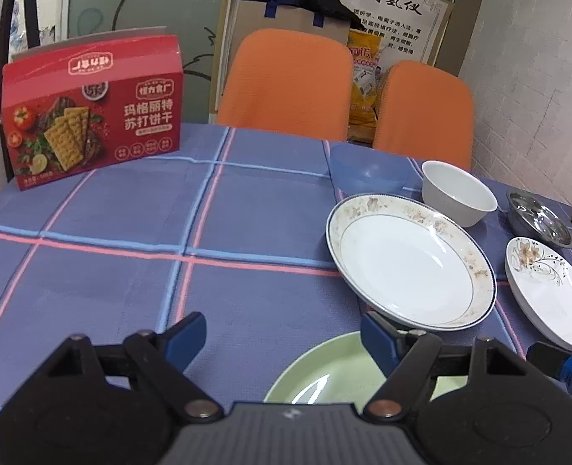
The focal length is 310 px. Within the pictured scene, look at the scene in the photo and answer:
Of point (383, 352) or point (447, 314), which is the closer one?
point (383, 352)

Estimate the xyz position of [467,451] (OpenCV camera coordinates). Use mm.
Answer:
(33, 40, 40)

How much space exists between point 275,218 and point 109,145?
215 mm

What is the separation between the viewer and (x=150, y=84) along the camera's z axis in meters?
0.302

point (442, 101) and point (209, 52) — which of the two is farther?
point (209, 52)

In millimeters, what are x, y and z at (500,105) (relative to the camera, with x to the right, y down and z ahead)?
(776, -471, 875)

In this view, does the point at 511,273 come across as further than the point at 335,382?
Yes

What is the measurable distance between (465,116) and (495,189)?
52.4cm

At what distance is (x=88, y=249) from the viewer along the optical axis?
22.9 cm

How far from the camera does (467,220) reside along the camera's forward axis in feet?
1.091

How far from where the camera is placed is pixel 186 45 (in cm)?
112.0

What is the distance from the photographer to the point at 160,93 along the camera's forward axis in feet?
1.037

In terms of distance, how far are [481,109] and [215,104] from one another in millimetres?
1093

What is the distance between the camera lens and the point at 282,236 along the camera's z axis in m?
0.284

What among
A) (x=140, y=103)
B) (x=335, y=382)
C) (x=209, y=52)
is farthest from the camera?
(x=209, y=52)

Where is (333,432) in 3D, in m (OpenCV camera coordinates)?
(0.009, 0.039, 0.051)

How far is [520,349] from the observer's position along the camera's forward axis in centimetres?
21.7

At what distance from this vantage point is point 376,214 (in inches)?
12.33

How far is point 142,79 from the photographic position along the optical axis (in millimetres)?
293

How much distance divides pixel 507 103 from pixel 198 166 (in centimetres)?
107.9

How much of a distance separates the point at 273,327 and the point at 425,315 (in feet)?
0.409

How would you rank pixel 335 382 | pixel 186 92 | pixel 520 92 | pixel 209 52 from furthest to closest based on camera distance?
1. pixel 186 92
2. pixel 209 52
3. pixel 520 92
4. pixel 335 382

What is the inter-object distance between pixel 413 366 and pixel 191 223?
24.0 cm
